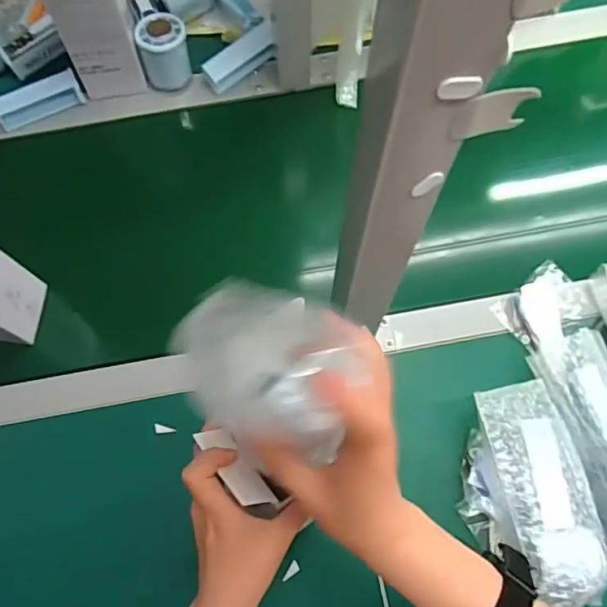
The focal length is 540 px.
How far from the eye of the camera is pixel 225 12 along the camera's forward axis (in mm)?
713

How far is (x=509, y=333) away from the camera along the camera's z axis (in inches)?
22.73

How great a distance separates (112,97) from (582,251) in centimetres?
57.3

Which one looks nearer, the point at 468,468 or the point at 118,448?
the point at 468,468

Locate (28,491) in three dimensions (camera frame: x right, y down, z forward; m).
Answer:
(-0.305, 0.209, 0.572)

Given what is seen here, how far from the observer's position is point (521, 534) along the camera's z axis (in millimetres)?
461

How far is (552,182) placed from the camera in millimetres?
1000

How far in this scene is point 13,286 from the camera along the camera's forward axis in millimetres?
539

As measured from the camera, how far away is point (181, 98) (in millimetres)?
698

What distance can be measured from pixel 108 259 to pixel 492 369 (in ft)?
1.654

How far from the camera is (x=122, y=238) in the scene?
0.750 meters

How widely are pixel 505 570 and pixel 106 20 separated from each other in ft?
2.019

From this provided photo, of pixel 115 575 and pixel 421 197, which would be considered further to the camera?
pixel 115 575

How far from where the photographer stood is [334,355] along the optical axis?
261 mm

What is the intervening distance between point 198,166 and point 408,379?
1.441ft

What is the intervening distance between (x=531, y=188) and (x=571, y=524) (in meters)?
0.694

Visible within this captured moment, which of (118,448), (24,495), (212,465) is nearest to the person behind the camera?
(212,465)

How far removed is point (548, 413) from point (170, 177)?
572 mm

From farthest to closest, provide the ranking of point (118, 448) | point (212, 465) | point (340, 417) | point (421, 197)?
1. point (118, 448)
2. point (212, 465)
3. point (421, 197)
4. point (340, 417)

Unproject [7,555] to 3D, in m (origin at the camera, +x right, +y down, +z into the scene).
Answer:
(-0.309, 0.263, 0.529)

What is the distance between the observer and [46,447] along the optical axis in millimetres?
603

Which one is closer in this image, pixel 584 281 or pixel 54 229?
pixel 584 281

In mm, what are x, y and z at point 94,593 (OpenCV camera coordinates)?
(-239, 333, 579)
